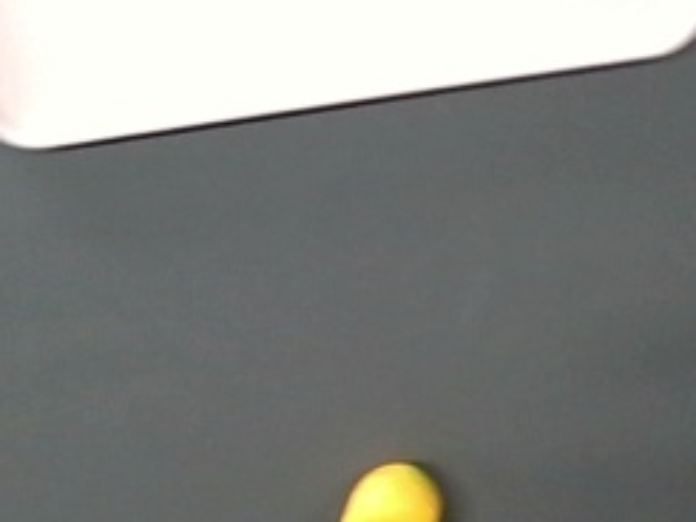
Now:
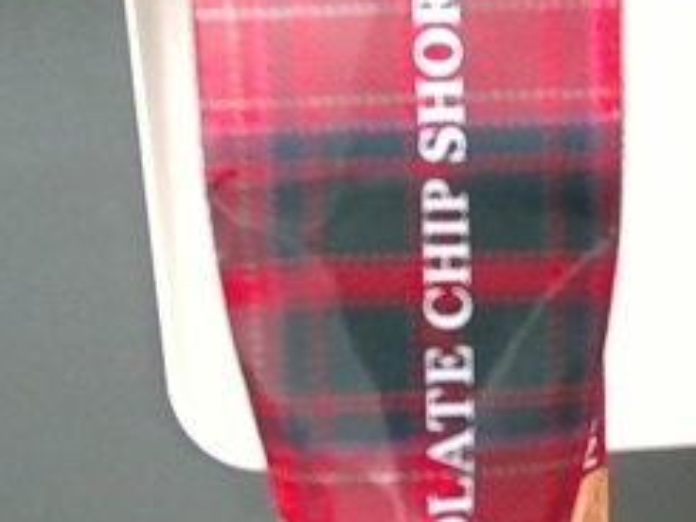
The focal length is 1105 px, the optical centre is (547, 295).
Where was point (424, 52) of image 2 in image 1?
out of view
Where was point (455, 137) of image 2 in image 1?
out of view
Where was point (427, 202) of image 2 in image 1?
out of view
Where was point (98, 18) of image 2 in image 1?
out of view
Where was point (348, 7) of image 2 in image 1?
out of view
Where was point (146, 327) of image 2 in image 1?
out of view
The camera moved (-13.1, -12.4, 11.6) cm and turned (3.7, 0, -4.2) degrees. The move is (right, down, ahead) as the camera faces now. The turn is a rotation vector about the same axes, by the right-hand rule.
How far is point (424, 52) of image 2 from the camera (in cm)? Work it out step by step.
Match in image 1: out of view, so can't triangulate
Depth by eye ≈ 9.8 cm
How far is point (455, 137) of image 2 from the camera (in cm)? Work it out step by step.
Match in image 1: out of view, so can't triangulate
Depth by eye ≈ 9.8 cm
